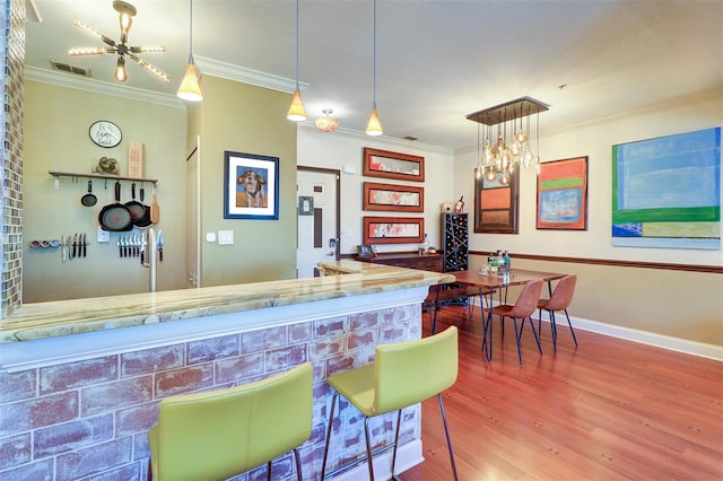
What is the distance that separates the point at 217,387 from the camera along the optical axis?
4.28 ft

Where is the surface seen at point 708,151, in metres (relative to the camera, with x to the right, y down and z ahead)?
(3.51, -0.90, 3.39)

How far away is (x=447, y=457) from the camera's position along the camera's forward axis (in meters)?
1.94

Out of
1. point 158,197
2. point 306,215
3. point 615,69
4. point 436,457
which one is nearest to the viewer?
point 436,457

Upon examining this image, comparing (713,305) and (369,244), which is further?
(369,244)

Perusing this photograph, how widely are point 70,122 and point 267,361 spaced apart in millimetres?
3453

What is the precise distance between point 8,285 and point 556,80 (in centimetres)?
400

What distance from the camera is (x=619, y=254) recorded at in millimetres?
4055

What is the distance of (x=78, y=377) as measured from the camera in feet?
3.51

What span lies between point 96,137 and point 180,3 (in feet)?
6.43

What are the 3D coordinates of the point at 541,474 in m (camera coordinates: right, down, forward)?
(0.97, 1.26, 1.80)

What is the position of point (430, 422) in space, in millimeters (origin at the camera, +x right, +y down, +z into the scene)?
(475, 1249, 2295)

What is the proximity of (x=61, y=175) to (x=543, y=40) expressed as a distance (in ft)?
14.4

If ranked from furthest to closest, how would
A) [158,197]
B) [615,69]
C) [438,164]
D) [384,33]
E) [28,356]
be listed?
1. [438,164]
2. [158,197]
3. [615,69]
4. [384,33]
5. [28,356]

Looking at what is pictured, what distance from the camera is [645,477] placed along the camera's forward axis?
1.79 metres

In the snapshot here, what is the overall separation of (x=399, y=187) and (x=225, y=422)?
186 inches

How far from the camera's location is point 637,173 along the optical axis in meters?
3.86

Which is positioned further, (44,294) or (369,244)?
(369,244)

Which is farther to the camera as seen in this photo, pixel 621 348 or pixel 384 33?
pixel 621 348

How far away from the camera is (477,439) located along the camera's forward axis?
210 centimetres

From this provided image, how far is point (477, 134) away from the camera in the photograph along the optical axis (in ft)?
16.5

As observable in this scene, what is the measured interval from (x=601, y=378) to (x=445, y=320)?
200 cm

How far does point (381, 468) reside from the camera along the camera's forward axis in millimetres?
1761
